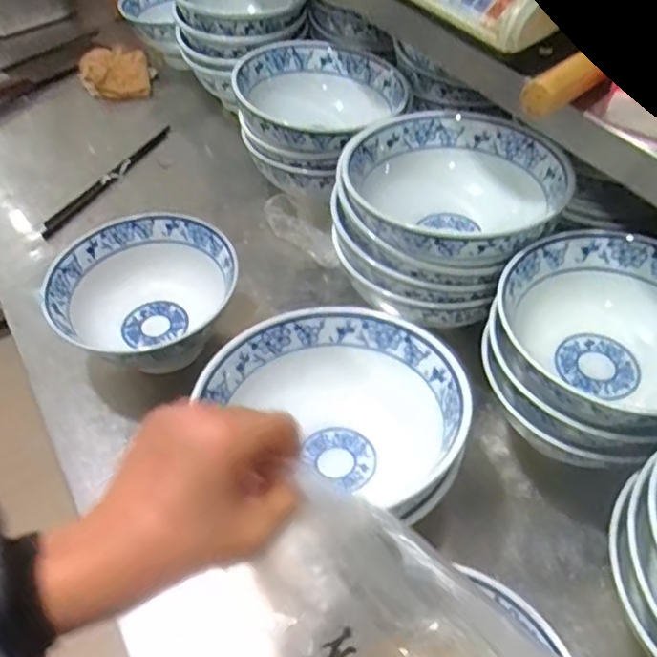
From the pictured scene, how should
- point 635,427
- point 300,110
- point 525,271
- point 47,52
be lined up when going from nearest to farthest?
point 635,427
point 525,271
point 300,110
point 47,52

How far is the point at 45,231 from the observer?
0.816 m

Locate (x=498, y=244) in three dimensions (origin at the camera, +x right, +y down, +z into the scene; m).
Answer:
(0.144, -0.071, 0.525)

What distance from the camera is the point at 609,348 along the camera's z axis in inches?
21.57

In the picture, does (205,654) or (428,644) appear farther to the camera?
(205,654)

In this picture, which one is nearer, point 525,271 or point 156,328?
point 525,271

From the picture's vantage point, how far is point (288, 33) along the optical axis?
0.878m

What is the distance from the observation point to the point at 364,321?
1.840ft

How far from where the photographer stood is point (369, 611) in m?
0.363

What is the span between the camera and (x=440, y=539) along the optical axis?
55.9cm

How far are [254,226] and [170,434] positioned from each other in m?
0.570

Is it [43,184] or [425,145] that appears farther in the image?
[43,184]

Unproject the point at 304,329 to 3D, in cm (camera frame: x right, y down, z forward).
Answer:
(-2.2, 0.1, 56.2)

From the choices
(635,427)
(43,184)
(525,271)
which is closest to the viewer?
(635,427)

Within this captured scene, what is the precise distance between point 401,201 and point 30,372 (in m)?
0.455

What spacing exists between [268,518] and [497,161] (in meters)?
0.492

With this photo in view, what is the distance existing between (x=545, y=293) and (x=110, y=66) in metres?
0.835

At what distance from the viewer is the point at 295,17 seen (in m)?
0.878

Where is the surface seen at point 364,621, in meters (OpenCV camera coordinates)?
(0.021, 0.172, 0.362)

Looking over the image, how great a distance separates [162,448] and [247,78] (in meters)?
0.609

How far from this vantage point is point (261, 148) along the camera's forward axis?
726mm

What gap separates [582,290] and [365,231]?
20.0 cm

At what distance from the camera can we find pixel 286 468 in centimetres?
30.2
